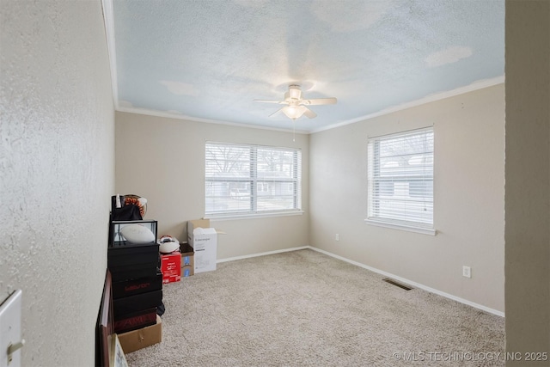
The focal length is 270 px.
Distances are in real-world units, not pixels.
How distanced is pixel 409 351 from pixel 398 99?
9.04 feet

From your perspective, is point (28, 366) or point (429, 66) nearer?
point (28, 366)

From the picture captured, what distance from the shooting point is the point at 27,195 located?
0.40 m

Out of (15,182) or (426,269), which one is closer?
(15,182)

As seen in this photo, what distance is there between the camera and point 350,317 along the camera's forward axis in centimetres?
276

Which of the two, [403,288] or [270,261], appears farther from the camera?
[270,261]

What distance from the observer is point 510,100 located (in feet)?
2.36

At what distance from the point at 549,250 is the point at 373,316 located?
2489 millimetres

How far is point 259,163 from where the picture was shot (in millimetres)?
5078

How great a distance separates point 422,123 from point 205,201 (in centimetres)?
341

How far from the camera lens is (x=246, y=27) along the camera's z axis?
187 cm

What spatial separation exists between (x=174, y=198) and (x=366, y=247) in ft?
10.2

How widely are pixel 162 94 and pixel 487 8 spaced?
310 cm

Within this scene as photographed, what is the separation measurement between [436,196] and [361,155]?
1306 millimetres

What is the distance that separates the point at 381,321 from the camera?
8.82ft

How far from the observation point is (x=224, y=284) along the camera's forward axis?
364cm

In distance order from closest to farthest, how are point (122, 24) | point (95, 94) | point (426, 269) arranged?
1. point (95, 94)
2. point (122, 24)
3. point (426, 269)

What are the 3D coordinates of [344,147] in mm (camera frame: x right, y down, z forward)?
(1189, -621, 4703)

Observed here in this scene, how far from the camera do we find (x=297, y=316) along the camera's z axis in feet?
9.11

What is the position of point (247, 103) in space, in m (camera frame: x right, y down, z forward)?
(-0.37, -1.05, 3.61)

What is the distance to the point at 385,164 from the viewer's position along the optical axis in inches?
160

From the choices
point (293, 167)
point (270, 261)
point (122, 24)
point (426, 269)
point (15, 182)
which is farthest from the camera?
point (293, 167)

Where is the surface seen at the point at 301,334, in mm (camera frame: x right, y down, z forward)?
(235, 1357, 2455)
